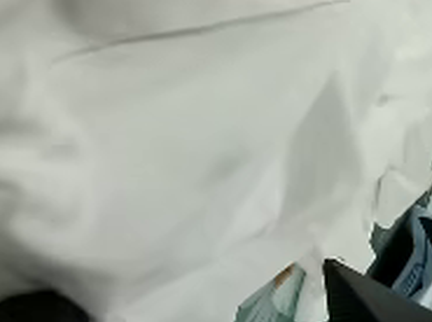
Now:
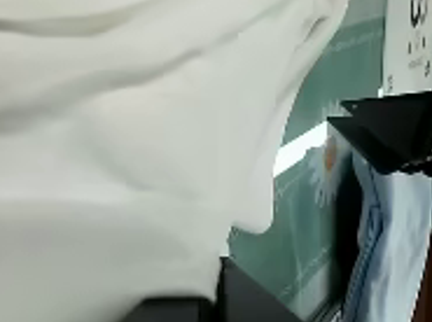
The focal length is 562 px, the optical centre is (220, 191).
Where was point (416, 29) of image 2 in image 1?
out of view
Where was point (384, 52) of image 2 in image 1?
out of view
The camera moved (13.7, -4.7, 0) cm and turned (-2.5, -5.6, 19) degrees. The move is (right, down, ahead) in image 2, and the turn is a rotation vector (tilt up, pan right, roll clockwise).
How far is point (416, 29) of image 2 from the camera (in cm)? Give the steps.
In image 1: out of view, so can't triangulate
Estimated depth ≈ 86.3 cm
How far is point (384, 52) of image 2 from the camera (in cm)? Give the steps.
In image 1: out of view, so can't triangulate
Estimated depth ≈ 74.0 cm
